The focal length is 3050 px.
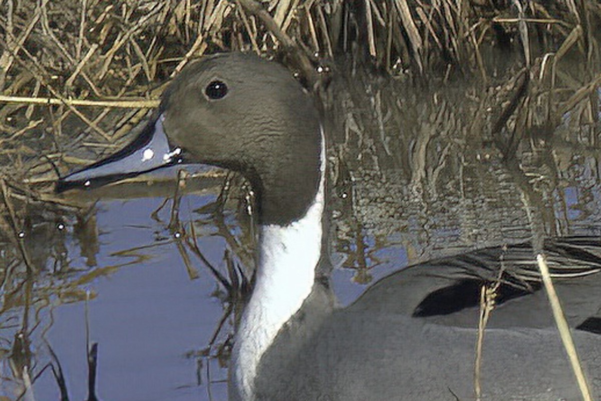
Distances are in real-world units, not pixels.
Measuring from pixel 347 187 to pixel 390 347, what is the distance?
390 cm

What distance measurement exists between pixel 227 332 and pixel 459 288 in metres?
1.50

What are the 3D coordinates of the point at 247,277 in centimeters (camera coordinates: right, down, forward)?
(-15, 21, 845)

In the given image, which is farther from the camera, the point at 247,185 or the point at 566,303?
the point at 247,185

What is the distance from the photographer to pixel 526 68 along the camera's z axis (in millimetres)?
10500

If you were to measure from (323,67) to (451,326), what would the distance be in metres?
5.72

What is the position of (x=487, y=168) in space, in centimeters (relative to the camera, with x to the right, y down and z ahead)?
(64, -11, 1044)

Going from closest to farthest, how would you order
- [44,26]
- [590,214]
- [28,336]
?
[28,336]
[590,214]
[44,26]

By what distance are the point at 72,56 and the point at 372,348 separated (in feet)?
18.9

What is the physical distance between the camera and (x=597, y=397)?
642cm

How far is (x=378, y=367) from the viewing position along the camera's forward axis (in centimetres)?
630

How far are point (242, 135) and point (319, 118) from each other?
0.62 feet

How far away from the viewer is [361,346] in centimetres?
637

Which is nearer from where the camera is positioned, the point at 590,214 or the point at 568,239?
the point at 568,239

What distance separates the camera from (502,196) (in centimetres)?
990

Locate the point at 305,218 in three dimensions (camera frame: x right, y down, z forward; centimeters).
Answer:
(1, 4, 660)

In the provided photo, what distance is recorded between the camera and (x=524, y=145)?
10.8 metres

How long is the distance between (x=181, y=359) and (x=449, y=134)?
3.91 m

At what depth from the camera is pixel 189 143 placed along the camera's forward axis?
263 inches

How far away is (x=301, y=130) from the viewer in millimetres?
6555

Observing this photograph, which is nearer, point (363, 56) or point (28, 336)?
point (28, 336)

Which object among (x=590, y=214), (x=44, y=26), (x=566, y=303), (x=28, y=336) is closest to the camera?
(x=566, y=303)

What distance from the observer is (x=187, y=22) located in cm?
1205
